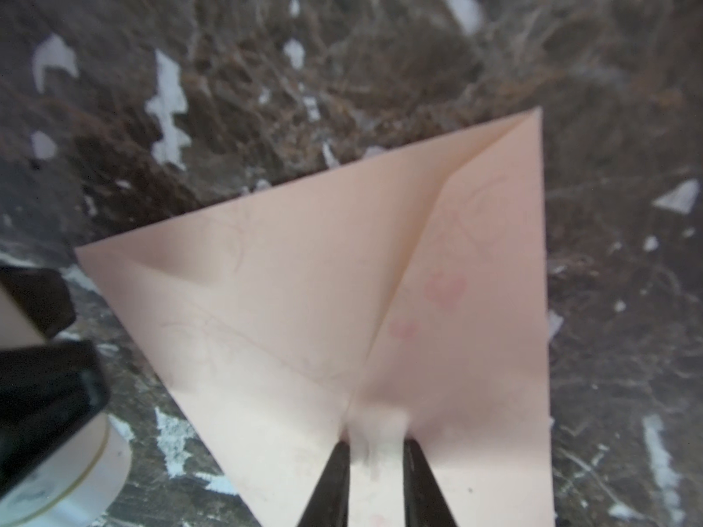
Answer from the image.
Estimate the camera's range to point (333, 470). (Unit: inches)

3.0 inches.

How far back from the lens is point (440, 175), in inches?

2.3 inches.

Not the pixel distance, the real one: how far is point (193, 329) from point (333, 470), in inches?

2.1 inches.

